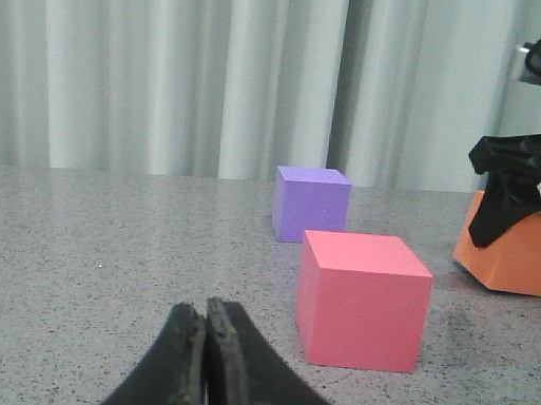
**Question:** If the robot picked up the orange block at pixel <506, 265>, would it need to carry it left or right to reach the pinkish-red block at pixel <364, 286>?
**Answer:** left

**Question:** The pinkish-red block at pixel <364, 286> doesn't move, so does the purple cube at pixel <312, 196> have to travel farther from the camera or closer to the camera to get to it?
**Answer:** closer

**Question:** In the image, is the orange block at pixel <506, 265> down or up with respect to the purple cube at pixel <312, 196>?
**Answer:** down

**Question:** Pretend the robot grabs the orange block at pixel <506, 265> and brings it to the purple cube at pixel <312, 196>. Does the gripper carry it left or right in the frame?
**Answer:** left

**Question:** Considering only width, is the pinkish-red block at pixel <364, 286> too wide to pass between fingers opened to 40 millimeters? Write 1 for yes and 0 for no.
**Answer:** 1

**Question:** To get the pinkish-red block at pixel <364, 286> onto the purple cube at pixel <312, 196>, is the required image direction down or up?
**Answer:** up

